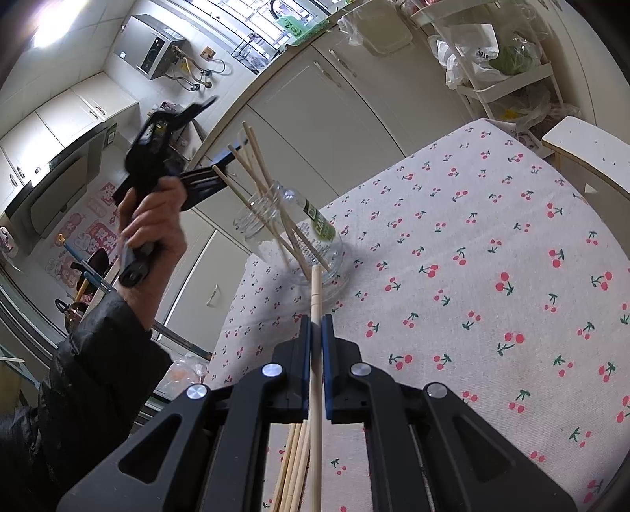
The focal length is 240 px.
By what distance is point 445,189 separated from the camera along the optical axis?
22.6cm

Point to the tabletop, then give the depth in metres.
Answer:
(492, 244), 0.153 metres

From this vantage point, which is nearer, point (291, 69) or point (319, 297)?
point (319, 297)

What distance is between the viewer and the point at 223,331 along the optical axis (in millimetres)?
387

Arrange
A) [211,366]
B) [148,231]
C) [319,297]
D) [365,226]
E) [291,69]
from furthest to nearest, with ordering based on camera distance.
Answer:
[291,69], [211,366], [365,226], [148,231], [319,297]

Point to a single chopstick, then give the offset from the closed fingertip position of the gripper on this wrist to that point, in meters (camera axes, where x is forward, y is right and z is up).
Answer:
[315,292], offset (0.012, -0.002, 0.020)

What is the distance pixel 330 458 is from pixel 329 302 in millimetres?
158

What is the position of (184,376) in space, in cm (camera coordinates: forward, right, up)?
(67.5, -45.4, -38.5)

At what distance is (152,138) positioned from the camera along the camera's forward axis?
20.1cm

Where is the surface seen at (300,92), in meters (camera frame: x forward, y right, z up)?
(0.774, -0.064, 0.671)

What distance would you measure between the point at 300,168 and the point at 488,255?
1.029 meters

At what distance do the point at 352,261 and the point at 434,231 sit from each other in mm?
100

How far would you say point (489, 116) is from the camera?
1.600 ft

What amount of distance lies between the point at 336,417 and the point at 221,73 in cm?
178.3

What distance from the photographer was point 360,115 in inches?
32.01

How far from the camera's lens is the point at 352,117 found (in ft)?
2.705

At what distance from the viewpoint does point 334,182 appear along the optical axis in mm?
1090

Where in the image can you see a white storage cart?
(508, 75)

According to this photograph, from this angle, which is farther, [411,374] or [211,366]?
[211,366]

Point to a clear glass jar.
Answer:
(293, 240)

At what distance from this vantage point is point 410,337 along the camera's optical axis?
165mm
